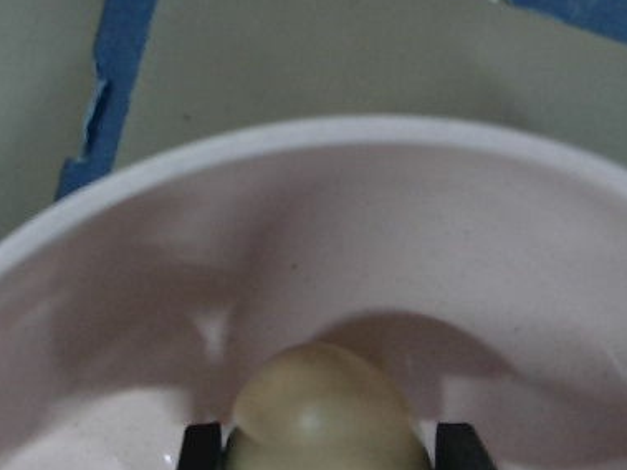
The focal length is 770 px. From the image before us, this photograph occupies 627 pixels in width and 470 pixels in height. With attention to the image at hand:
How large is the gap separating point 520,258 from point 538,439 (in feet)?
0.133

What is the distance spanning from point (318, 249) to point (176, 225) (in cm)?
3.0

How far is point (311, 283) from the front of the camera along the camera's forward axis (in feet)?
0.532

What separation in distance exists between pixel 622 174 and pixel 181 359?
10.3 centimetres

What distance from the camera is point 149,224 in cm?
15.2

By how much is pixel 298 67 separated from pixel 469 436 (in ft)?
0.263

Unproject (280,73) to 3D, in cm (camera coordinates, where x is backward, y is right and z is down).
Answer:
(-15.6, -0.7, -3.3)

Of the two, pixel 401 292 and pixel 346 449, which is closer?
pixel 346 449

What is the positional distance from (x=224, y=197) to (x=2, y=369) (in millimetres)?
61

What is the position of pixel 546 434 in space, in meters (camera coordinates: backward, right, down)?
(-0.169, 0.050, 0.043)

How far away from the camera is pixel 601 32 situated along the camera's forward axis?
6.28 inches

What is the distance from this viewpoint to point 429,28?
0.156m

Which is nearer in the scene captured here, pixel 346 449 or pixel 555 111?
pixel 346 449

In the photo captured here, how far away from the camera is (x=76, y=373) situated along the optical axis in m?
0.163

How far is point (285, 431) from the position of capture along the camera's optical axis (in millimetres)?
144

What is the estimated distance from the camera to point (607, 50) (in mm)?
161

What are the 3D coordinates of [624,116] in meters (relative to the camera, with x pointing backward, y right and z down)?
(-0.165, 0.066, -0.025)

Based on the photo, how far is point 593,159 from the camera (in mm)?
167

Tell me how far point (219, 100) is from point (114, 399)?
0.068m

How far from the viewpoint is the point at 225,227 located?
0.508 feet
